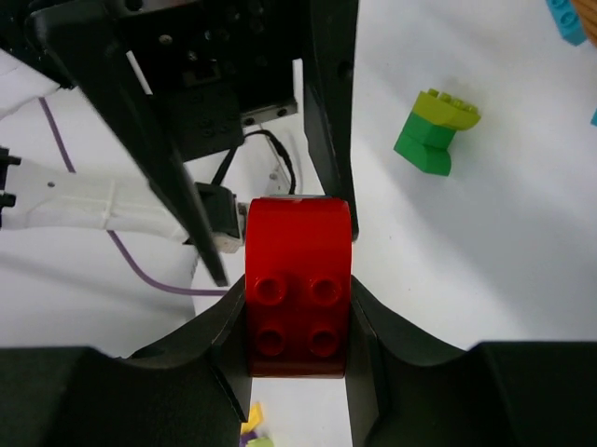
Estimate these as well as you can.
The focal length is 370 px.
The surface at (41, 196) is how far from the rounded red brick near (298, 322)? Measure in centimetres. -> Approx. 39.0 cm.
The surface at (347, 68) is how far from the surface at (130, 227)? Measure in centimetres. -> Approx. 37.5 cm.
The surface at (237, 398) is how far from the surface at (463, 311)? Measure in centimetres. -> Approx. 26.6 cm.
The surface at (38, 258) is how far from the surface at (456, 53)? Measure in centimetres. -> Approx. 106.7 cm.
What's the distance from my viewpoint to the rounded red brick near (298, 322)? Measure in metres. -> Approx. 0.108 m.
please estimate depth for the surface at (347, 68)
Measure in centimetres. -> Approx. 15.5 cm.
